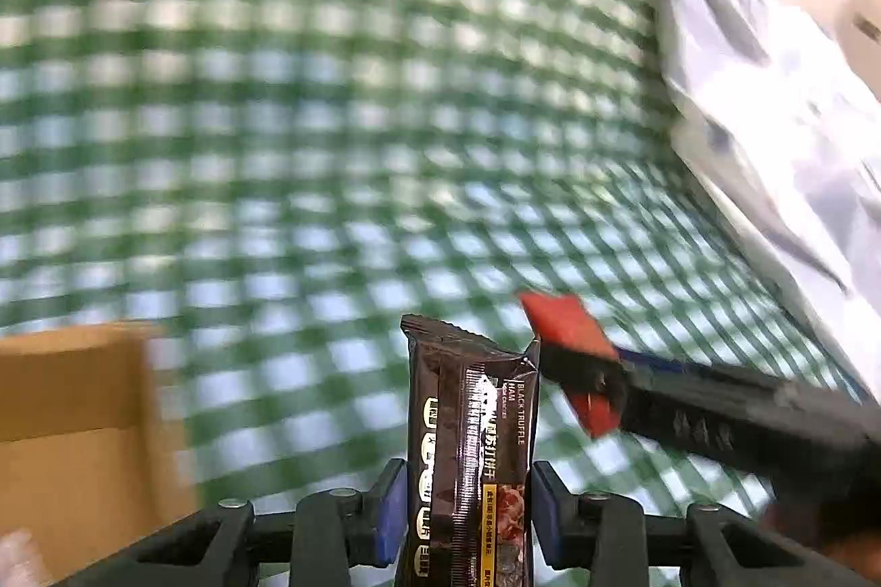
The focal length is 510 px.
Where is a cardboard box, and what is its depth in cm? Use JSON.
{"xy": [47, 412], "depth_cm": 25.1}
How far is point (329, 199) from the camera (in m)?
0.543
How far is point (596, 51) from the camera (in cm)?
68.1
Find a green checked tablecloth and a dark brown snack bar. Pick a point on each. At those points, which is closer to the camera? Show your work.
Green checked tablecloth: at (283, 133), depth ≈ 49.8 cm
Dark brown snack bar: at (469, 439), depth ≈ 14.4 cm
Comparison: 14.4 < 49.8
Answer: dark brown snack bar
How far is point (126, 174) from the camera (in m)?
0.416
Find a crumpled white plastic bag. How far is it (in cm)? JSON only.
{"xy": [792, 133], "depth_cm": 80.3}
